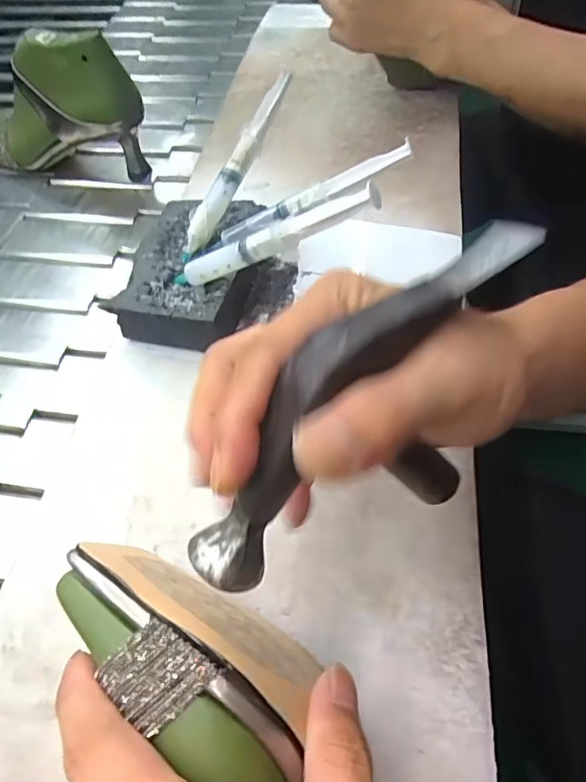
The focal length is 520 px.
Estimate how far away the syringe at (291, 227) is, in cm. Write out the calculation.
Edge pixels: (176, 283), (379, 192)
Real size ~ 13.8 cm
Size in pixels = sqrt((379 - 176)**2 + (283 - 192)**2) = 222 px
Depth = focal length * real size / size in pixels = 520 * 13.8 / 222 = 32.3 cm
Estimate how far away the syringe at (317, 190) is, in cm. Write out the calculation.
Edge pixels: (221, 243), (411, 146)
Real size ~ 13.9 cm
Size in pixels = sqrt((411 - 221)**2 + (243 - 146)**2) = 213 px
Depth = focal length * real size / size in pixels = 520 * 13.9 / 213 = 33.9 cm
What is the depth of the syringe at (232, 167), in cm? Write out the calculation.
Edge pixels: (288, 72), (183, 262)
Real size ~ 15.5 cm
Size in pixels = sqrt((288 - 183)**2 + (262 - 72)**2) = 217 px
Depth = focal length * real size / size in pixels = 520 * 15.5 / 217 = 37.1 cm
